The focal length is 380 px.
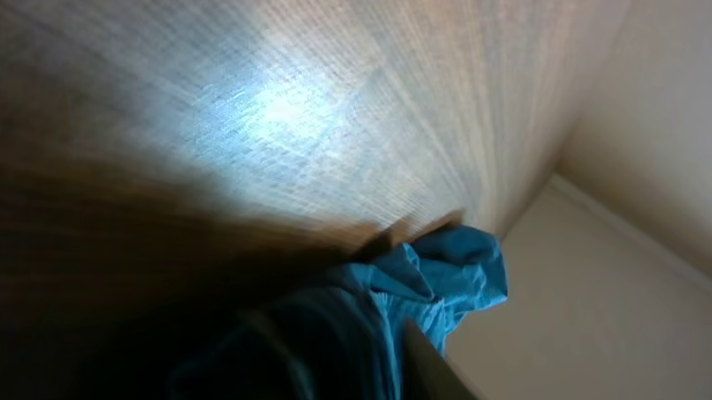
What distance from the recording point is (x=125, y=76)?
67 millimetres

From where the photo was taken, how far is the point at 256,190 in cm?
11.2

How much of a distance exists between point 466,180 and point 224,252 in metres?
0.226

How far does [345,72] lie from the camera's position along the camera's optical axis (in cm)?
11.1

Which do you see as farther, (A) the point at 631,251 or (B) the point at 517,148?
(A) the point at 631,251

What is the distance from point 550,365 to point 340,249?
916 mm

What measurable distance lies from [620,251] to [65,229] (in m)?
1.047

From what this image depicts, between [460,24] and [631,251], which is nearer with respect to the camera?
[460,24]

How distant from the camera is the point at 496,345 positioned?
925 mm

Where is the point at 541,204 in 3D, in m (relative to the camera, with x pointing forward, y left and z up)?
(0.942, -0.470, -0.010)

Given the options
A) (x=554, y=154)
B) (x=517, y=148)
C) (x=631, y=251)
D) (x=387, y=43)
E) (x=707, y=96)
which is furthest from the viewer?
(x=631, y=251)

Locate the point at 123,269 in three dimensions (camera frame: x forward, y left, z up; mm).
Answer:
(91, 57, -17)

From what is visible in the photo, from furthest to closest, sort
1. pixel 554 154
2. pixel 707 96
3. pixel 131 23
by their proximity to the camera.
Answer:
pixel 554 154 → pixel 707 96 → pixel 131 23

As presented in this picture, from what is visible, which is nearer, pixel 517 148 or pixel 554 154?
pixel 517 148

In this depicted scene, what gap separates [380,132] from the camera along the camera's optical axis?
0.487ft

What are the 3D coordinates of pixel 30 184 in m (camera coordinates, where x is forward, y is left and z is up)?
(0.065, 0.057, 0.003)

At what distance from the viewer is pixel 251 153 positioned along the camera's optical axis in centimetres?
10.2

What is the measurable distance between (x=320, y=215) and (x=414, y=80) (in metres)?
0.064

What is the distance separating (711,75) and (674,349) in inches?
27.44

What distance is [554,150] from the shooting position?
2.113 feet

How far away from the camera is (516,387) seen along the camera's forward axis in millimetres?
895

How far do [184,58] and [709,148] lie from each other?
652mm

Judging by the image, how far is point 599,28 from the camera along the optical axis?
0.339 meters
